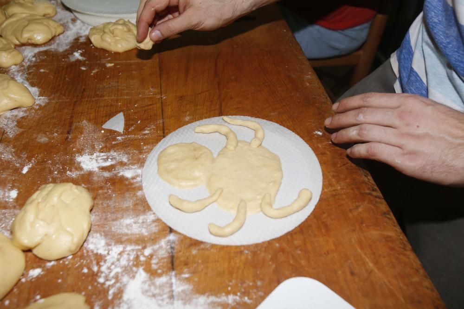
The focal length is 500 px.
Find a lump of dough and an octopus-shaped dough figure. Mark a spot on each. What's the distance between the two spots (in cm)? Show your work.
Lump of dough: pixel (54, 221), depth ≈ 62.6 cm
Octopus-shaped dough figure: pixel (228, 176), depth ≈ 69.1 cm
Gap across the image ≈ 22.5 cm
Depth gap = 69.1 - 62.6 = 6.5 cm
Total distance = √(gap across the image² + depth gap²) = √(22.5² + 6.5²) = 23.4 cm
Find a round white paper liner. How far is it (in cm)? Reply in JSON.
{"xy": [257, 223], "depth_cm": 64.5}
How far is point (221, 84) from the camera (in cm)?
84.8
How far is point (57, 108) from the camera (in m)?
0.80
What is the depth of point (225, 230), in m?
0.62
